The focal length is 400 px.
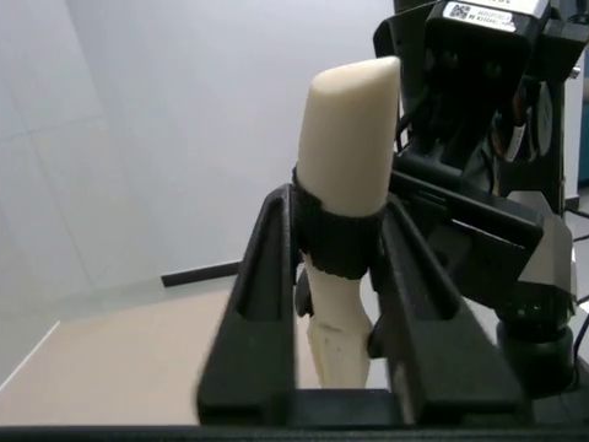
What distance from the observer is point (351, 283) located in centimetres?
11.4

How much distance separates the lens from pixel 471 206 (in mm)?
184

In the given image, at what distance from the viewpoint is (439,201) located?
0.186 meters

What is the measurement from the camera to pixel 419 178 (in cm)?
19.2

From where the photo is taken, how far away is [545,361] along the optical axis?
461 mm
